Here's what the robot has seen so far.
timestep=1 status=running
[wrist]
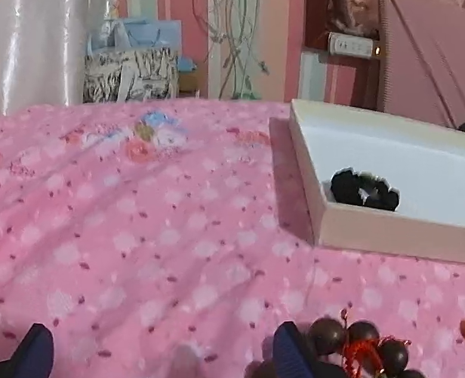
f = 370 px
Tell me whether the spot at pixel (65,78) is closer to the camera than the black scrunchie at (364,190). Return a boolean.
false
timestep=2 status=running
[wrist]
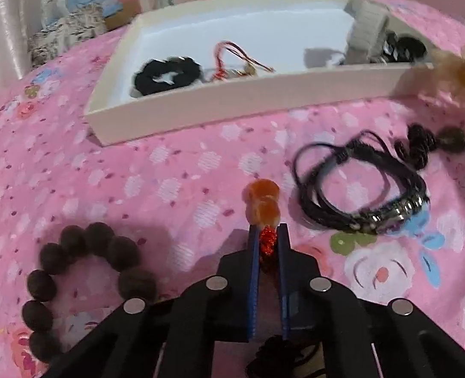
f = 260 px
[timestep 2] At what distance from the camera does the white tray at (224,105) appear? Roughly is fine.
18 centimeters
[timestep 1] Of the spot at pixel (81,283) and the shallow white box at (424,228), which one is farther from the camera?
the shallow white box at (424,228)
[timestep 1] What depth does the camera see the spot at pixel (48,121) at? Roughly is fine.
41 centimeters
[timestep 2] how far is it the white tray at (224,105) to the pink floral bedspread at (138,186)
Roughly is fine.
8 centimeters
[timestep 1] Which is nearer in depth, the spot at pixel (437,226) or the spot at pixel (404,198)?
the spot at pixel (437,226)
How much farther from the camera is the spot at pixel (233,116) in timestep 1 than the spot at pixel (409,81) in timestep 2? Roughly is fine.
28 centimeters
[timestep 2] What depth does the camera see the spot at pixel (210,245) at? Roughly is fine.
13 centimeters
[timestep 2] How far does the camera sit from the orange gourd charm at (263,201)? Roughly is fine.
14 centimeters
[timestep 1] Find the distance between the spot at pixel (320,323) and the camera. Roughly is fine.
17 centimeters
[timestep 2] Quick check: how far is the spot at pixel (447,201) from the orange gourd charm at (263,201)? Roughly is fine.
11 centimeters
